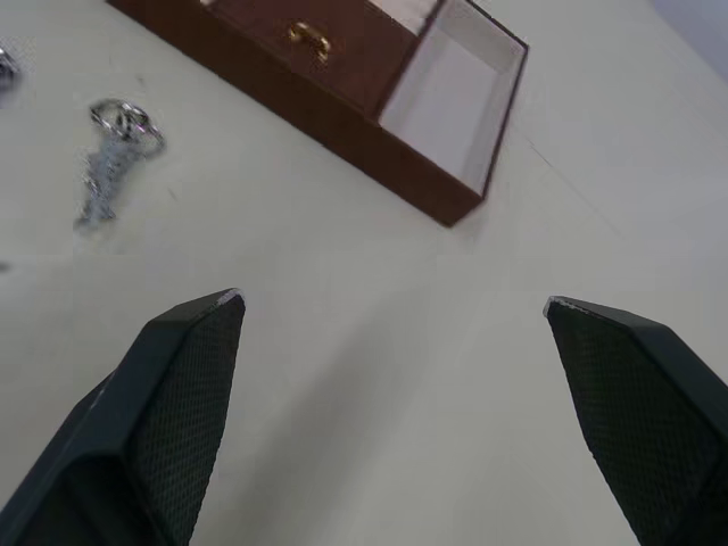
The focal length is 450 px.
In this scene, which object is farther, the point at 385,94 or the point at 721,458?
the point at 385,94

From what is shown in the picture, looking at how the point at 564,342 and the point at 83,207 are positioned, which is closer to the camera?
the point at 564,342

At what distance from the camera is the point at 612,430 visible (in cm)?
7.7

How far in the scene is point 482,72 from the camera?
0.295m

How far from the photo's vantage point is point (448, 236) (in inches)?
8.68

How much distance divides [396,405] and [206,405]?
0.102 m

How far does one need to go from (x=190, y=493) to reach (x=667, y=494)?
2.86 inches

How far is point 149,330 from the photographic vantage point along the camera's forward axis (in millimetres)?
71

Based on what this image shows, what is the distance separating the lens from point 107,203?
0.152 metres

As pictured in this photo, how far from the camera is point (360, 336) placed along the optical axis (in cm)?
17.4

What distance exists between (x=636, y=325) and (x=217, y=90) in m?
0.186

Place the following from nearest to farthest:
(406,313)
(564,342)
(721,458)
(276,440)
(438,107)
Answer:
(721,458) < (564,342) < (276,440) < (406,313) < (438,107)

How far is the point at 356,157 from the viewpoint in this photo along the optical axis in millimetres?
209

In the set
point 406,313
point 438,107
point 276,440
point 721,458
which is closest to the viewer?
point 721,458

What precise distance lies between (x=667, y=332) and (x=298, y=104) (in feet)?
0.558

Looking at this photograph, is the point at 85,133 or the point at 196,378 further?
the point at 85,133

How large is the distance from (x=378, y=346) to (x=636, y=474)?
0.366 feet

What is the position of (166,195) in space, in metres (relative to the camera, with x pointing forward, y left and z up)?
(0.162, 0.072, 0.028)

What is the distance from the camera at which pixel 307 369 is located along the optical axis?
0.519 feet

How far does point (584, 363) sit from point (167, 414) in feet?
0.247

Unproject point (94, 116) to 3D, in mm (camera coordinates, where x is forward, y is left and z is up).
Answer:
(163, 100, 58)

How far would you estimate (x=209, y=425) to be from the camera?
7.9 centimetres

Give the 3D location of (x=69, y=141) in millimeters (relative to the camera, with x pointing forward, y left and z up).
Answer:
(155, 104, 46)
